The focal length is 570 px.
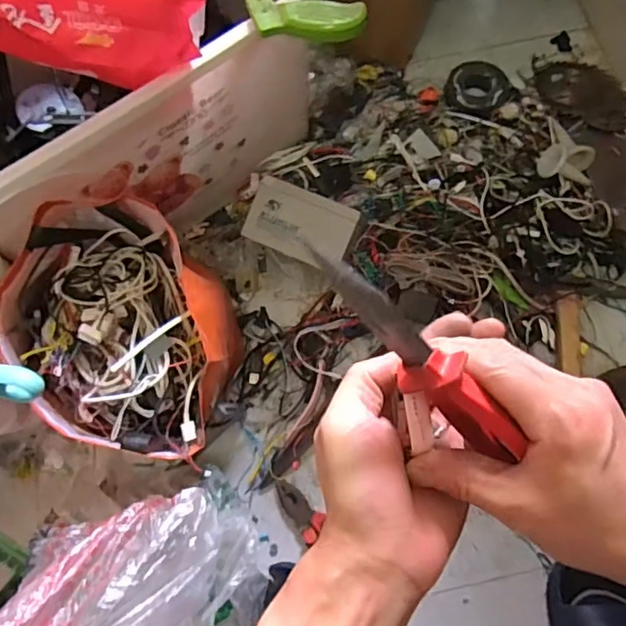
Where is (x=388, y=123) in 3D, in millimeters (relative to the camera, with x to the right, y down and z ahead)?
(124, -310, 924)

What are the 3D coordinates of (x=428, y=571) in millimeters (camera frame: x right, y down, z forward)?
(56, 126, 280)

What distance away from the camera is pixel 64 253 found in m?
0.697

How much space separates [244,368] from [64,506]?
0.895 feet

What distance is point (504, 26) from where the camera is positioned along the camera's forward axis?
39.27 inches

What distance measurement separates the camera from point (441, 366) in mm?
266

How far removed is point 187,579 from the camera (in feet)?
1.737

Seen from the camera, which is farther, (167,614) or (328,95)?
(328,95)

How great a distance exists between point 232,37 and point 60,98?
1.146ft

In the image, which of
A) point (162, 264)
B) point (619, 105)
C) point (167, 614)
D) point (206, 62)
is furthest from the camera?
point (619, 105)

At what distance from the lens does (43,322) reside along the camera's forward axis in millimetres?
685

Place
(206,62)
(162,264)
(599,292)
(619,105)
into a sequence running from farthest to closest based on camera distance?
(619,105) > (599,292) > (162,264) > (206,62)

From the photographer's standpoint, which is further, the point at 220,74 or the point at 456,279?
the point at 456,279

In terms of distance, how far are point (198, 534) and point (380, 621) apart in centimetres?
32.2

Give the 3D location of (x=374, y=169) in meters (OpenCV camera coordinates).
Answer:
(0.095, -0.222, 0.873)

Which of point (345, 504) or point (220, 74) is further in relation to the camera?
point (220, 74)

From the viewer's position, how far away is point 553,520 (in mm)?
260

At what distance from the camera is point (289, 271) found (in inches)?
34.35

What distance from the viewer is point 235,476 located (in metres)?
0.764

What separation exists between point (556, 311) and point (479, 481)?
22.69 inches

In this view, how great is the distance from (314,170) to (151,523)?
0.530 m

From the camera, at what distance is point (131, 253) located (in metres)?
0.722

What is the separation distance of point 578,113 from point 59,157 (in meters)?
0.763
